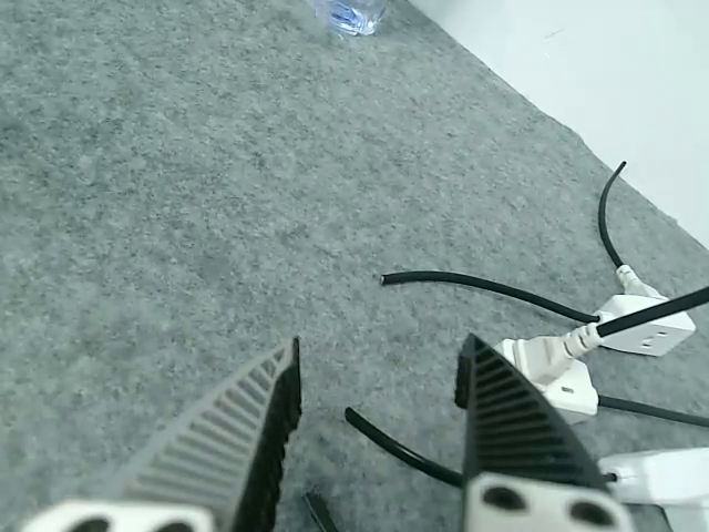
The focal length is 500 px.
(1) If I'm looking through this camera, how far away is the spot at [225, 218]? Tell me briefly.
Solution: Around 0.232 m.
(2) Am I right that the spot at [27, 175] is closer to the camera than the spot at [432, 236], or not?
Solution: Yes
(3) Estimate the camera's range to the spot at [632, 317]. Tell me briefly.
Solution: About 0.189 m from the camera.
